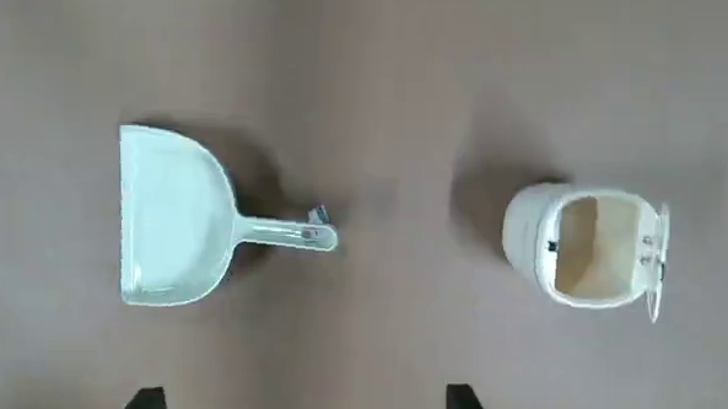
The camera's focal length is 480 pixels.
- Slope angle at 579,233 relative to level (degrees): 7 deg
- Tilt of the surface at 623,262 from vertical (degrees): 5 deg
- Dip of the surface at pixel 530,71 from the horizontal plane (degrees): 0 deg
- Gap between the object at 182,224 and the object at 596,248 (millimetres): 210 mm
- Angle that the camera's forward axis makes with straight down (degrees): 8 deg
